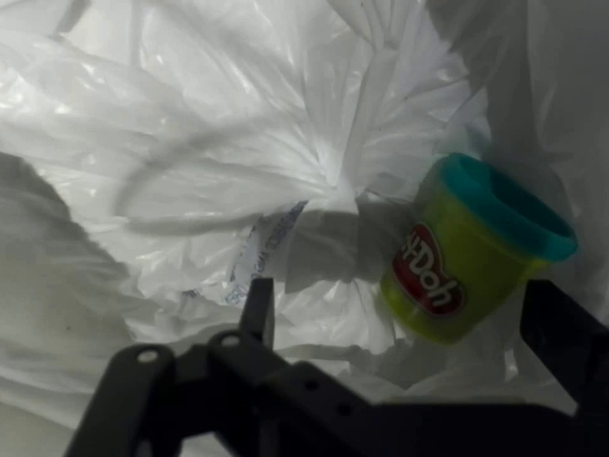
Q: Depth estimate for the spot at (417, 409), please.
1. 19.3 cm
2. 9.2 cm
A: 2
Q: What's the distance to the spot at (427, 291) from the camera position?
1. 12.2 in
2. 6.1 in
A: 2
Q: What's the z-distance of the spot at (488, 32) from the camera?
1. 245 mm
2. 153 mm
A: 2
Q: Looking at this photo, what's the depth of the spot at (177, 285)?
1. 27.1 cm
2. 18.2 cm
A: 2
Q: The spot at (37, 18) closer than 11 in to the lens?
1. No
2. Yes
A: 2
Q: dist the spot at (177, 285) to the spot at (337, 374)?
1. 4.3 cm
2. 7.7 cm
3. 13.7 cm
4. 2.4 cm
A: 2
